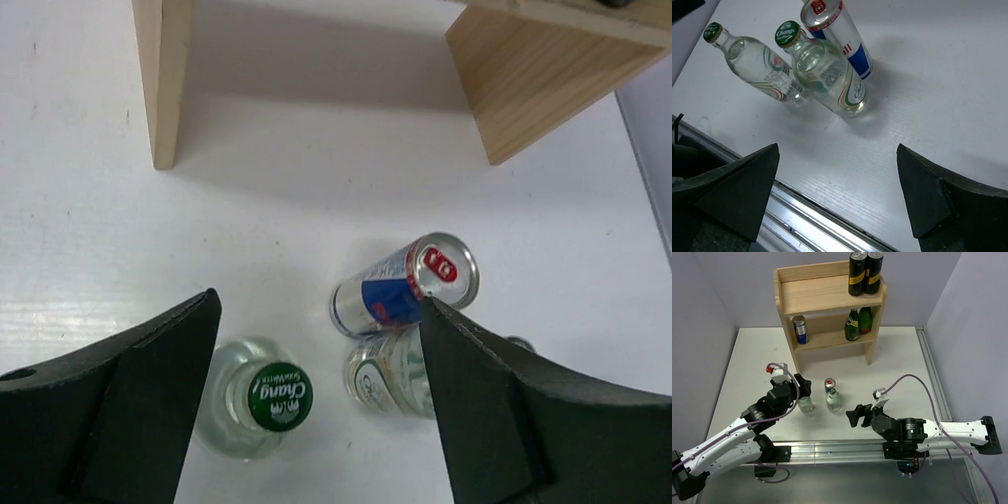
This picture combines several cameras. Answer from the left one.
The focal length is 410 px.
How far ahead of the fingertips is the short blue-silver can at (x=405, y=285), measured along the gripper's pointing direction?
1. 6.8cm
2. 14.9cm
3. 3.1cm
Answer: 1
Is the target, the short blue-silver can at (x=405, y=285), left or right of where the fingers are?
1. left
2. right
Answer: 2
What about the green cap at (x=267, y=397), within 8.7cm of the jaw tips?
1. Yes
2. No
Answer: 1
